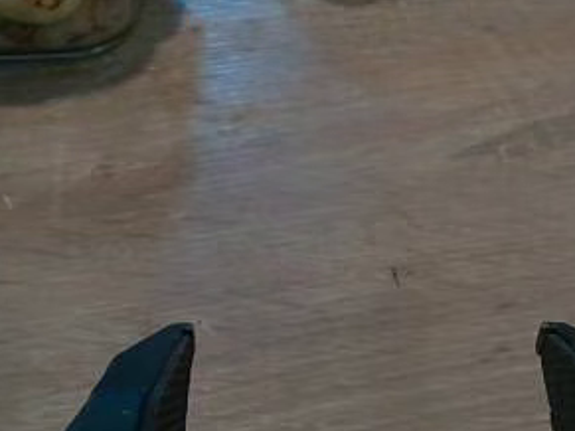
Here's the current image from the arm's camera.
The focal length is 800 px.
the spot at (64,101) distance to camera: 27.5 cm
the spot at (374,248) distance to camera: 22.1 cm
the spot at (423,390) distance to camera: 18.8 cm
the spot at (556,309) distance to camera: 20.4 cm
